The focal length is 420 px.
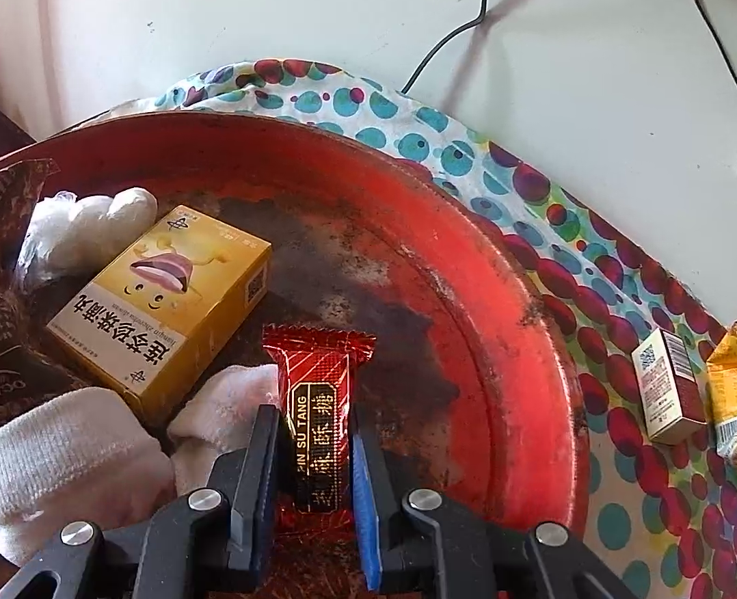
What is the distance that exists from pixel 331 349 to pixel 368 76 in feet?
1.17

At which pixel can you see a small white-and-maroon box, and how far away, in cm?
(667, 389), 19.1 cm

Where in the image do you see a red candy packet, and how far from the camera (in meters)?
(318, 416), 0.113 meters

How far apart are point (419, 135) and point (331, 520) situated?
285 millimetres

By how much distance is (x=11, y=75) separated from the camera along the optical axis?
88.5cm

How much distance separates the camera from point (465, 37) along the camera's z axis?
316 mm

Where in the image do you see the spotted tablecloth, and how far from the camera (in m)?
(623,505), 0.165 m

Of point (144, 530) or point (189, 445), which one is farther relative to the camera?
point (189, 445)

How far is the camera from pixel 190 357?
13.7cm

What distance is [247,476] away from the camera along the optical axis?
0.277 feet

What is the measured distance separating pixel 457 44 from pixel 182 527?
1.285 feet

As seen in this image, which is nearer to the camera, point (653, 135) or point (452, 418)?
point (452, 418)

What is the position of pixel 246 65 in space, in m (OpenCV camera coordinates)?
(-0.103, -0.213, 0.328)

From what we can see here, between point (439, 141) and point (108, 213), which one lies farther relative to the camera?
point (439, 141)

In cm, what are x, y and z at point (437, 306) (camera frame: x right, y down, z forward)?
(3.5, 0.4, 21.5)

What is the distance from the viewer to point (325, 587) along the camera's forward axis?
11.9 cm

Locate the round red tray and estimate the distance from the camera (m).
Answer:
(506, 286), 0.190 m

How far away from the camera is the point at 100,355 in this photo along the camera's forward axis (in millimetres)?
119

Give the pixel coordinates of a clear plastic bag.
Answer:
[83, 232]

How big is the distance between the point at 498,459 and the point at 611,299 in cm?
16.7

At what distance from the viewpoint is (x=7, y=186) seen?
0.11m

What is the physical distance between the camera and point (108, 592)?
2.15 inches
